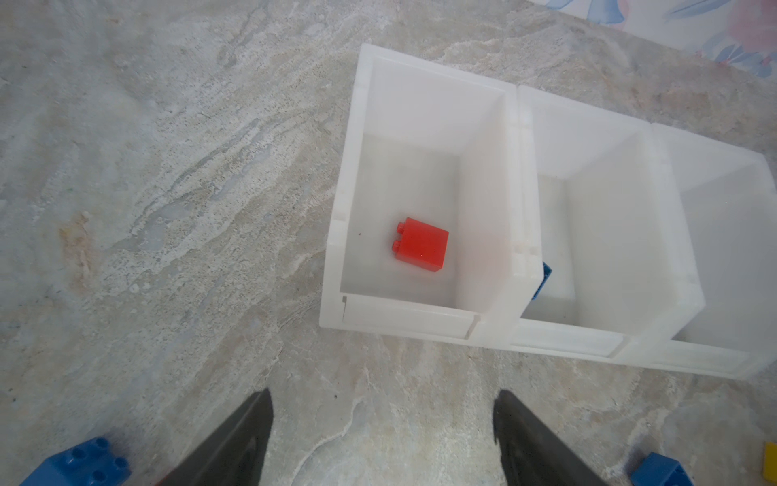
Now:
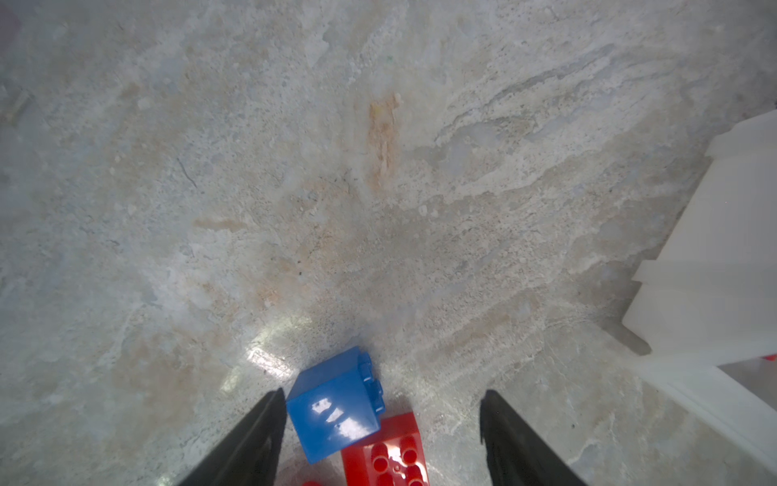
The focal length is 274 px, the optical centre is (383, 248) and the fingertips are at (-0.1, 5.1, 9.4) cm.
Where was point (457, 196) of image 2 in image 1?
[163, 264]
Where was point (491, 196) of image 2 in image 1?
[195, 251]
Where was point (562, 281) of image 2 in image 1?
[280, 286]
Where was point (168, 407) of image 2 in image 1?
out of view
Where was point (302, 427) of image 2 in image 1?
out of view
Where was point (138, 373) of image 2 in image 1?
out of view
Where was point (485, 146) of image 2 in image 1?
[177, 218]
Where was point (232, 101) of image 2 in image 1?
out of view
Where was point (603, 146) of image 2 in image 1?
[276, 181]
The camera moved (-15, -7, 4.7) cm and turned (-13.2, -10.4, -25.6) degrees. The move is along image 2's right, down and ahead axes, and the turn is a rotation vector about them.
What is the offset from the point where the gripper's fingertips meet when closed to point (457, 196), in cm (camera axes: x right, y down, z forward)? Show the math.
In image 1: (163, 264)
Lens distortion: small
With the camera's turn undone = (163, 264) rotated by (13.2, 10.4, 25.6) degrees = (252, 123)
Disparity in x = 252 - 457 = -205 px
Pixels from centre = 252 - 383 = -131 px
Depth = (focal length * move right - pixels from centre * move ahead) / disparity = (274 * (-15) - (-131) * 4.7) / (-205) = (-4110 - (-615.7)) / (-205) = -3494.3 / (-205) = 17.0 cm
Right of the camera ≈ 4.6 cm
Down from the camera ≈ -3.0 cm
From the fingertips = (right, down, depth) - fingertips = (4.6, -3.0, 17.0) - (-0.1, 5.1, 9.4) = (4.7, -8.1, 7.6) cm
Between the fingers? no
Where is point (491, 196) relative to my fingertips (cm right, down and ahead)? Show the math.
In image 1: (195, 251)
Lens distortion: small
With the camera's turn undone = (195, 251) rotated by (13.2, 10.4, 25.6) degrees = (281, 123)
Disparity in x = 281 - 491 = -210 px
Pixels from centre = 281 - 383 = -102 px
Depth = (focal length * move right - pixels from centre * move ahead) / disparity = (274 * (-15) - (-102) * 4.7) / (-210) = (-4110 - (-479.4)) / (-210) = -3630.6 / (-210) = 17.3 cm
Right of the camera ≈ 6.9 cm
Down from the camera ≈ -3.1 cm
From the fingertips = (right, down, depth) - fingertips = (6.9, -3.1, 17.3) - (-0.1, 5.1, 9.4) = (7.0, -8.2, 7.9) cm
Between the fingers? no
